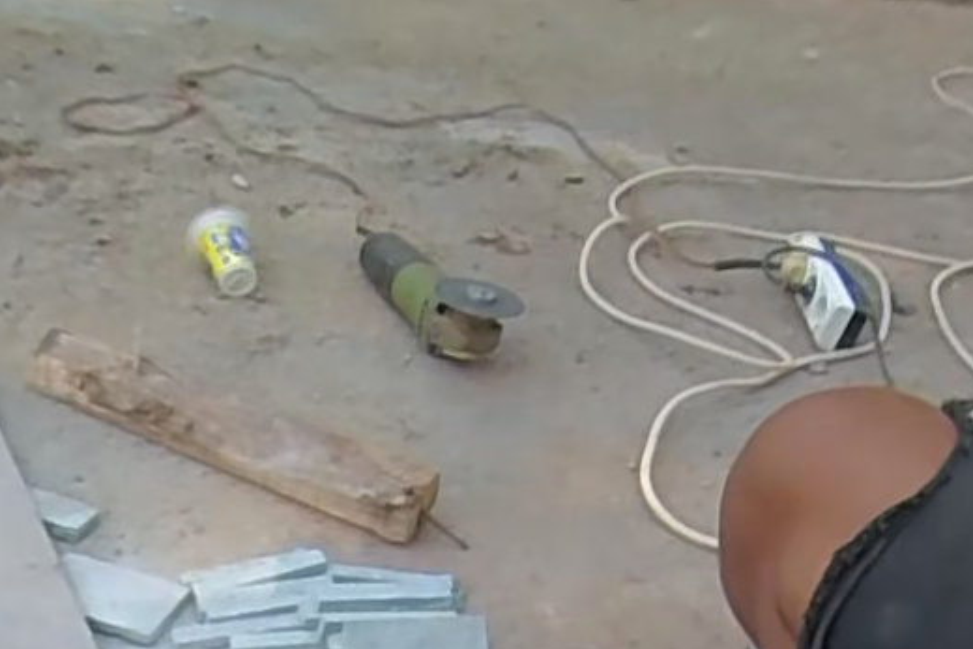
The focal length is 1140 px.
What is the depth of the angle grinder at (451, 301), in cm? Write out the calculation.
Edge pixels: (362, 237), (521, 315)
True size ≈ 18.6 cm
Size in the image = √((521 − 362)² + (315 − 237)²) = 177 px
Distance from the camera = focal length × true size / size in the image = 1140 × 18.6 / 177 = 119.8 cm
